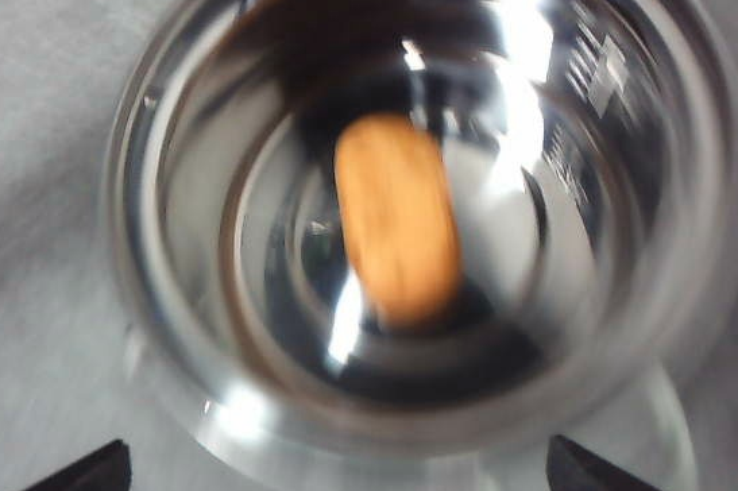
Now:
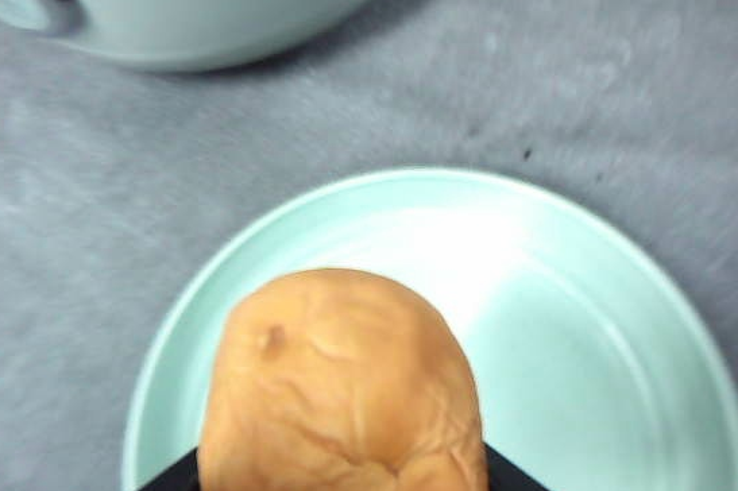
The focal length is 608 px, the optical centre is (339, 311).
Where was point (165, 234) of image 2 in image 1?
out of view
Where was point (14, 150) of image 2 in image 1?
[178, 434]
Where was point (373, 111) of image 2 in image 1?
out of view
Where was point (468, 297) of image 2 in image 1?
out of view
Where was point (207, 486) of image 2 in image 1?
on the gripper
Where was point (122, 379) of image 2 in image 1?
out of view
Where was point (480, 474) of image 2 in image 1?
on the gripper
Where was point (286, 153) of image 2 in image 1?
out of view
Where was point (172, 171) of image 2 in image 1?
out of view
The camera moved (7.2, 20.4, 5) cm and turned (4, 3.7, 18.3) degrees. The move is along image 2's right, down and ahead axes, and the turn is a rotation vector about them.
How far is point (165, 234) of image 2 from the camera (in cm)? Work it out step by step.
Match in image 1: out of view, so can't triangulate
Depth: about 26.9 cm
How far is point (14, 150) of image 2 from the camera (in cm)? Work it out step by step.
Match in image 1: (178, 434)
Lens distortion: small
Without the rotation = (178, 434) rotated by (-4, -3.7, -18.3) degrees = (188, 533)
Parallax in y = 533 - 150 = 383 px
Pixels from centre = 533 - 311 = 222 px
Depth = (focal length * move down - pixels from centre * move ahead) / parallax = (608 * 20.4 - 222 * 5) / 383 = (12403.2 - 1110) / 383 = 11293.2 / 383 = 29.5 cm
